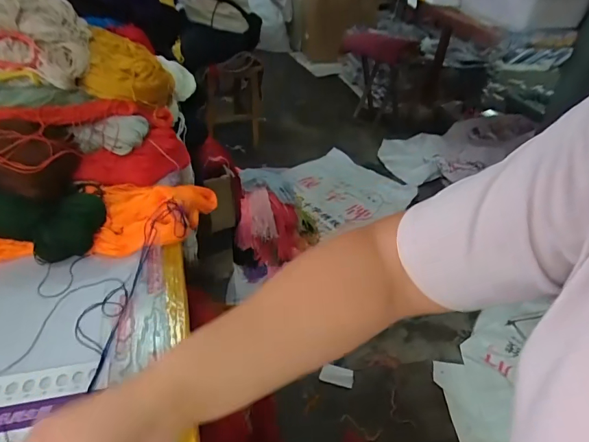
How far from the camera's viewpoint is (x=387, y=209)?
5.459 feet

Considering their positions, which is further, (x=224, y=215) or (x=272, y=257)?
(x=272, y=257)

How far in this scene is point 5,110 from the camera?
0.493 metres

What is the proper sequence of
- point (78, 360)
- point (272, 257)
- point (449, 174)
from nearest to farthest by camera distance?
point (78, 360)
point (272, 257)
point (449, 174)

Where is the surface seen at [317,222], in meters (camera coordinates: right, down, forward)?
(0.088, 0.006, 1.536)

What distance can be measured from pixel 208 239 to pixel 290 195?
14.61 inches

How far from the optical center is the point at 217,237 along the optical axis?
1126 millimetres

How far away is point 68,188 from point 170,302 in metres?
0.201

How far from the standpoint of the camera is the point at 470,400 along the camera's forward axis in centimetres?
102.2

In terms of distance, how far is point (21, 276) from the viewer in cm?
48.1

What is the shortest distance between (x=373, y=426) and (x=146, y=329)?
29.03 inches

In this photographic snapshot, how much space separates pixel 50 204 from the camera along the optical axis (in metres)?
0.479

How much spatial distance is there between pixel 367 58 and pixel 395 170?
596 mm

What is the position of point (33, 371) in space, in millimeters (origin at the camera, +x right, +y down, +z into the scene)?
(-245, 142, 392)

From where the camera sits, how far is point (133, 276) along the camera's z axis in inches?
19.37

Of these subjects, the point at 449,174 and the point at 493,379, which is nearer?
the point at 493,379

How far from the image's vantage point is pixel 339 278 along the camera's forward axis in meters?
0.329

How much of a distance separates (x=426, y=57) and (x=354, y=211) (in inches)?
41.90

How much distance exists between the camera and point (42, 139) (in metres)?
0.483

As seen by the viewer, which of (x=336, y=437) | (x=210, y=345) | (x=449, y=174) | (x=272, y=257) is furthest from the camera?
(x=449, y=174)

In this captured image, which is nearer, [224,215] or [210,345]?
[210,345]

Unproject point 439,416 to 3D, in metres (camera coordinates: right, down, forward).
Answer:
(0.360, 0.486, 0.990)

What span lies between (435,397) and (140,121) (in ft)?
3.092
